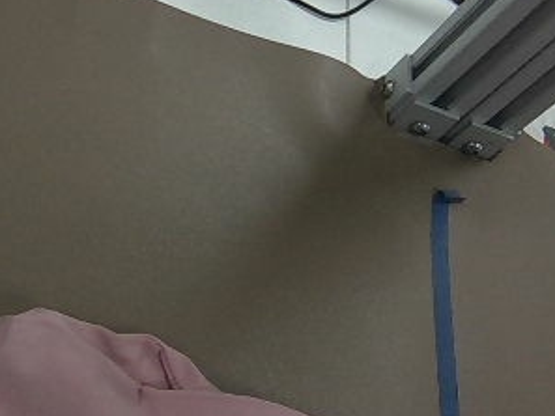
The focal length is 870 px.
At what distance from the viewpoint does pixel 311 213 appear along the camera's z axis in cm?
40.4

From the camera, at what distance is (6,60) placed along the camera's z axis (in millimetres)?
364

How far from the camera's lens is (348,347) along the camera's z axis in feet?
1.241

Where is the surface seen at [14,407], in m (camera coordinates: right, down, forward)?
(-0.091, 0.069, 0.297)

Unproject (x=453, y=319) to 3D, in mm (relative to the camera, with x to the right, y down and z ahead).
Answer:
(80, 51, 414)

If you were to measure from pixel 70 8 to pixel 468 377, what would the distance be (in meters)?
0.247

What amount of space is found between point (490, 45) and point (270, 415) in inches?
7.54

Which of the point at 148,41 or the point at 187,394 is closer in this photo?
the point at 187,394

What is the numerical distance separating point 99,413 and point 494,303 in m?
0.207

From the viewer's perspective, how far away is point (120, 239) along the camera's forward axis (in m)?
0.350

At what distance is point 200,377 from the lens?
1.109ft

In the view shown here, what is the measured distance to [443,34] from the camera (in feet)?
1.380

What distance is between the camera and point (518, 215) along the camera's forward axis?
1.541 ft

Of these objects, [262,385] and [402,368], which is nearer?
[262,385]

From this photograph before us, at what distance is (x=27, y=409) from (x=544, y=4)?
267mm

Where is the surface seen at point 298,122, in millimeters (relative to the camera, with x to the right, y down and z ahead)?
(10, -42, 427)

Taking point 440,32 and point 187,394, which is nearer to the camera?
point 187,394

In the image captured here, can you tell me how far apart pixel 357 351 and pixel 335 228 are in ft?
0.194

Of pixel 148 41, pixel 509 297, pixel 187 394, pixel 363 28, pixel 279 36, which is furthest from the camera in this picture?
pixel 363 28

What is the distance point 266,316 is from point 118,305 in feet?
0.211

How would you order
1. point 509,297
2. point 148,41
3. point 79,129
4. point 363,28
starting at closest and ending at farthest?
point 79,129, point 148,41, point 509,297, point 363,28

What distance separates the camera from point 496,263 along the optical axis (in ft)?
1.459

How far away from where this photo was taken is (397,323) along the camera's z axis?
15.62 inches
